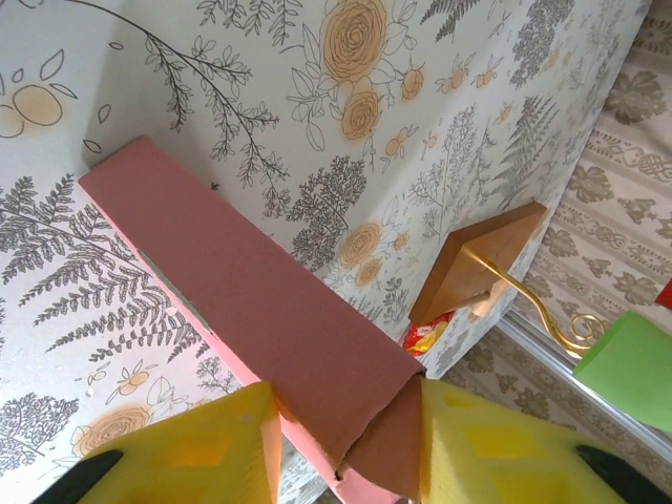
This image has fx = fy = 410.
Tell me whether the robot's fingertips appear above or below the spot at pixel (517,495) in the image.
above

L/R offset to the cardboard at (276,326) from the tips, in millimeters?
17 mm to the left

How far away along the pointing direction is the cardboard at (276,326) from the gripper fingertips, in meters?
0.011 m

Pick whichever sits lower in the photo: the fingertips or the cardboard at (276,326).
the fingertips

